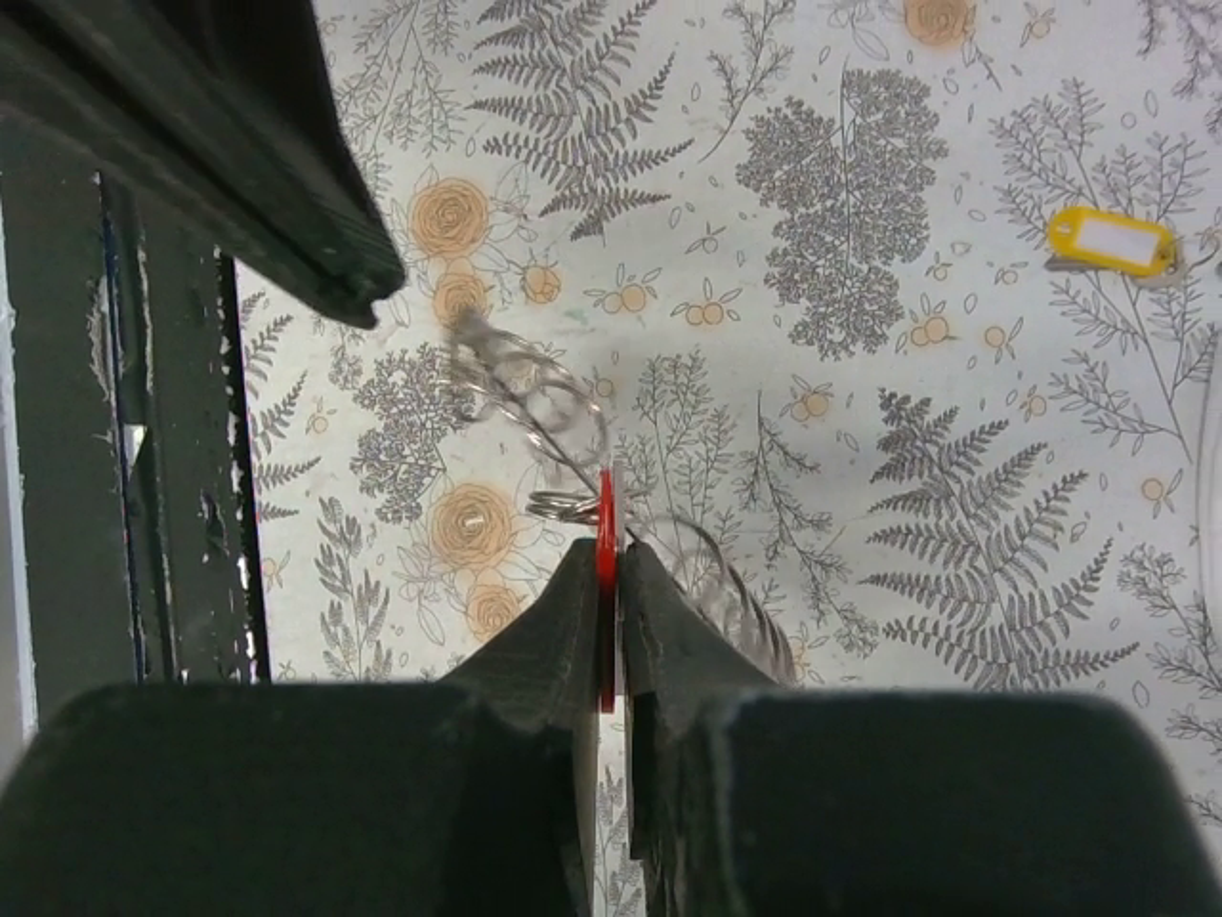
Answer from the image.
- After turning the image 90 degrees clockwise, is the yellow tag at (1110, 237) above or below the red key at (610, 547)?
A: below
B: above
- A
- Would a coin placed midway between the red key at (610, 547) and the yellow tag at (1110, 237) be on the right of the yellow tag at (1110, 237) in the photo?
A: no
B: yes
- A
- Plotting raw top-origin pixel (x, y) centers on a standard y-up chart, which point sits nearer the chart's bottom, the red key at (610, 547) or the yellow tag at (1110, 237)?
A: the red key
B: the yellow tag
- B
